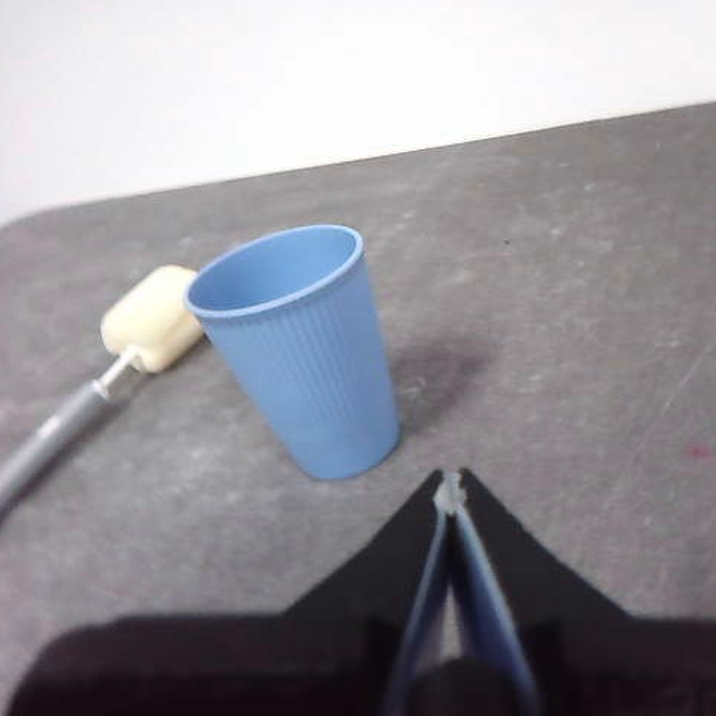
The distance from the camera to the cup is 0.26 m.
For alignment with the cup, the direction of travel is left.
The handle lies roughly 0.36 m from the fingertips.
